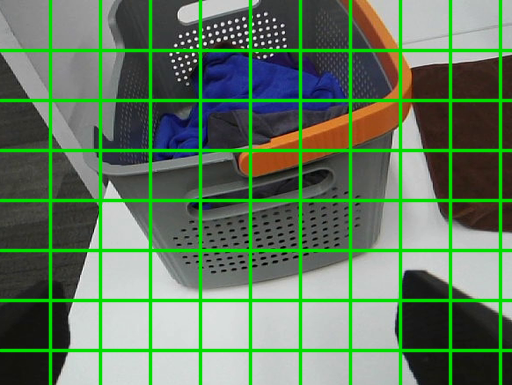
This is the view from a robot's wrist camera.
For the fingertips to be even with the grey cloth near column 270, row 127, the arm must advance 41.6 centimeters.
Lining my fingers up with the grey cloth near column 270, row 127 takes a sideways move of 5.6 centimeters to the right.
